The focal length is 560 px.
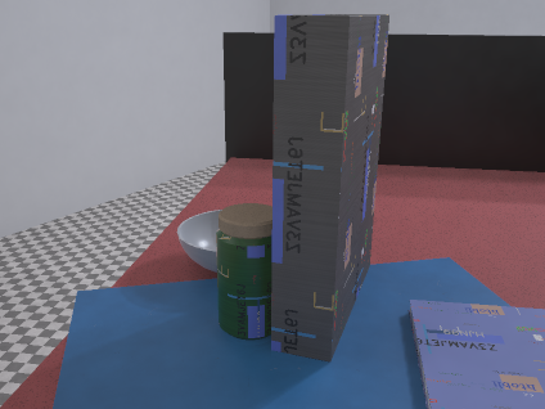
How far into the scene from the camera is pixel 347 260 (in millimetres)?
521

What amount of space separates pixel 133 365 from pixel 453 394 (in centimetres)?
27.1

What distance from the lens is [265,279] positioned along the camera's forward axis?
0.51 meters

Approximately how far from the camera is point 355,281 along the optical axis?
1.918 ft

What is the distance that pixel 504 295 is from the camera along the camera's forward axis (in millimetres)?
626

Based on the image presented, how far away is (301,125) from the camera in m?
0.44

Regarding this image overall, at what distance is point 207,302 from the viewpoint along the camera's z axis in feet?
1.96

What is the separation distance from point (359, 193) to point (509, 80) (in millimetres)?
683

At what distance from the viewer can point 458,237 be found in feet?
2.58

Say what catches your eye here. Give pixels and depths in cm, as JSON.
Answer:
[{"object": "jar", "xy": [244, 270], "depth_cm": 50.0}, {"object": "box", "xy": [323, 172], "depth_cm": 44.5}]

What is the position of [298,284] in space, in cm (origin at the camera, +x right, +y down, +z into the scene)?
(2.3, 7.0, 48.3)

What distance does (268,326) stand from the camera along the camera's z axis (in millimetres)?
524

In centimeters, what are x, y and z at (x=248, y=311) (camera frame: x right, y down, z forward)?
(-2.2, 9.9, 51.4)
